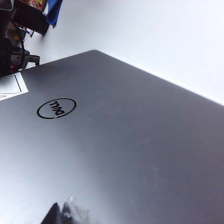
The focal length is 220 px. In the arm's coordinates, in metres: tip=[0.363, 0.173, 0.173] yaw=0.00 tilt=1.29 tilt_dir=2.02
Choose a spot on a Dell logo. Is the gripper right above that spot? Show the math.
Dell logo: pixel (56, 107)
Going straight down, the gripper lands at: (134, 212)
Error right in the image ≈ -0.094 m
Error up in the image ≈ 0.108 m
Image right, in the arm's axes = (cos(yaw), sin(yaw)) = (cos(0.00), sin(0.00)) = (1.000, 0.000)
Image up, in the arm's axes = (-sin(yaw), cos(yaw)) = (0.000, 1.000)
Move = error right × image right + error up × image up = -0.094 × (1.000, 0.000) + 0.108 × (0.000, 1.000) = (-0.094, 0.108) m
Target = tip + move = (0.363, 0.173) + (-0.094, 0.108) = (0.269, 0.281) m
Distance to move = √((-0.094)² + 0.108²) = 0.143 m
Lined up (within 0.02 m)? 0.143 ≥ 0.02, so no
